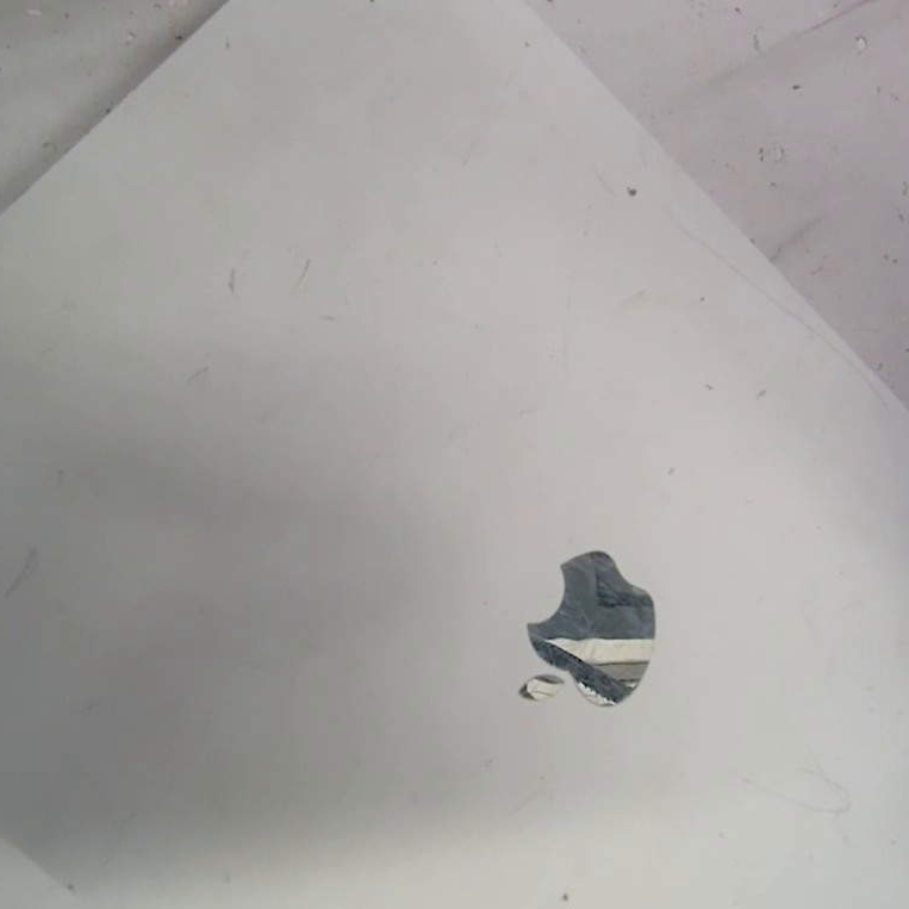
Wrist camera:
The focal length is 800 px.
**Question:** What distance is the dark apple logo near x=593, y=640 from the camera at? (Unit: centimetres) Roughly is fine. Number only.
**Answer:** 19

